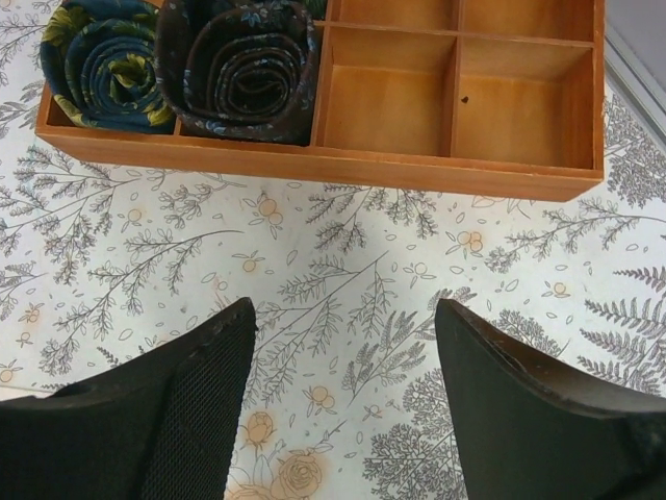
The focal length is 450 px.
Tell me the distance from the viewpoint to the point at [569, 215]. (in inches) 12.0 in
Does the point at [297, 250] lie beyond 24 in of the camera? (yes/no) No
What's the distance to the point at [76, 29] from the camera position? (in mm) 285 mm
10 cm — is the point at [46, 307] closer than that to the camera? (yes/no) No
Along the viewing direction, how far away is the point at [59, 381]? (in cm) 30.2 cm
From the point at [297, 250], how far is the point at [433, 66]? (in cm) 16.0 cm
